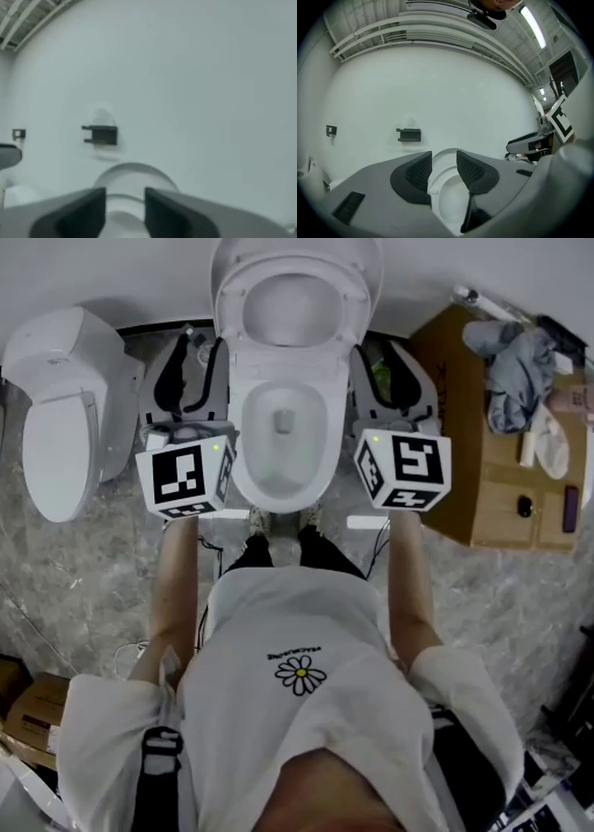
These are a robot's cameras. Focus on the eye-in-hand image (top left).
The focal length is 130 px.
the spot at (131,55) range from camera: 68.3 centimeters
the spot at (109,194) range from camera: 39.0 centimeters
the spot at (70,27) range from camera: 94.2 centimeters
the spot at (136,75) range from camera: 65.5 centimeters
